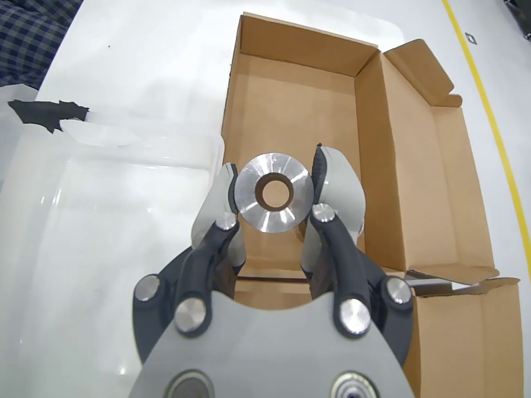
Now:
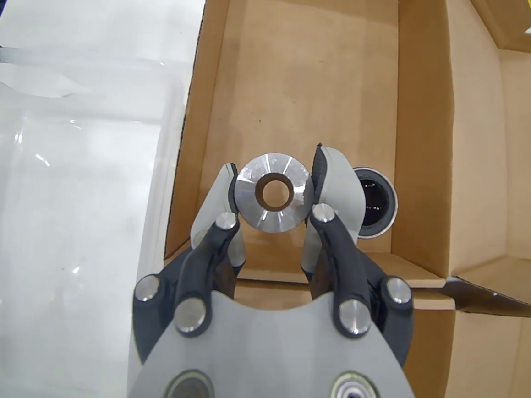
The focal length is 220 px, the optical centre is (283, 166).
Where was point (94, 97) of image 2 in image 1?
[142, 147]
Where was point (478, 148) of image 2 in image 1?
[418, 178]
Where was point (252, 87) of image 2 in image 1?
[254, 139]
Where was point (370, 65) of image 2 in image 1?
[338, 123]
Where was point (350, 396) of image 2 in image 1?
on the gripper
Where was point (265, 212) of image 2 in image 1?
moved
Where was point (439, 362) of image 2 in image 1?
[411, 344]
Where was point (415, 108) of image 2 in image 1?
[371, 152]
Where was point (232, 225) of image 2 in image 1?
on the gripper
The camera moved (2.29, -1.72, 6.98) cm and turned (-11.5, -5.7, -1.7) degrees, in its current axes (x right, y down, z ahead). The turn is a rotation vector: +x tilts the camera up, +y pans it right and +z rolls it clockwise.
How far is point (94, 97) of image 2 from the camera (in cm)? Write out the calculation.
In image 1: (142, 147)
Lens distortion: too large to triangulate
Estimated depth ≈ 16.7 cm
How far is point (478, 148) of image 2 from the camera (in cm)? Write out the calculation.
In image 1: (418, 178)
Lens distortion: too large to triangulate
Estimated depth ≈ 20.5 cm
